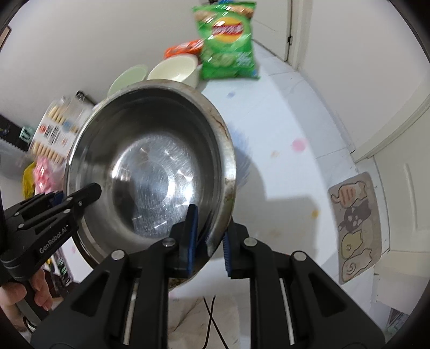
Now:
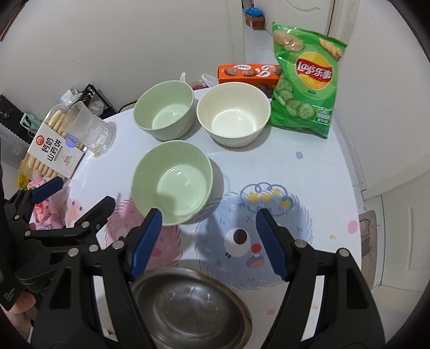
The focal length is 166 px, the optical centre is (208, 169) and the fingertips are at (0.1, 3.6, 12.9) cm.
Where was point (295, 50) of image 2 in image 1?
[209, 20]
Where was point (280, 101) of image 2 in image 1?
[206, 59]
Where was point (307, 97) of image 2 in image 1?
[224, 50]
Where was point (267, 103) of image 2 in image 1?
[192, 62]
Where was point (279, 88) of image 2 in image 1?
[204, 50]
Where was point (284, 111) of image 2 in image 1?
[211, 65]
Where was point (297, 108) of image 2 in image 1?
[218, 60]
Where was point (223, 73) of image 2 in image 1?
[168, 54]
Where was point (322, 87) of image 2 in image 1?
[236, 39]
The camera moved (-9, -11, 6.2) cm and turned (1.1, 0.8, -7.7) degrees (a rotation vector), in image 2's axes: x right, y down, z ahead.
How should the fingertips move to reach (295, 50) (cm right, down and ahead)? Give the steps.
Match in image 1: (209, 20)
Lens distortion: too large to triangulate
Depth by eye ~ 17.1 cm
Right of the camera ~ 12.9 cm
Down from the camera ~ -17.6 cm
From the fingertips = (right, down, depth) - fingertips = (12.9, -17.6, 17.1) - (0.1, 3.6, 12.9) = (12.8, -21.2, 4.2) cm
If I closed now, would that point be between the fingertips? no
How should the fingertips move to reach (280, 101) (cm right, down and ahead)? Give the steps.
Match in image 1: (206, 59)
Lens distortion: too large to triangulate
Depth by eye ~ 22.6 cm
Right of the camera ~ 11.3 cm
Down from the camera ~ -10.6 cm
From the fingertips = (right, down, depth) - fingertips = (11.3, -10.6, 22.6) - (0.1, 3.6, 12.9) = (11.2, -14.2, 9.7) cm
If I closed now, would that point be between the fingertips? no
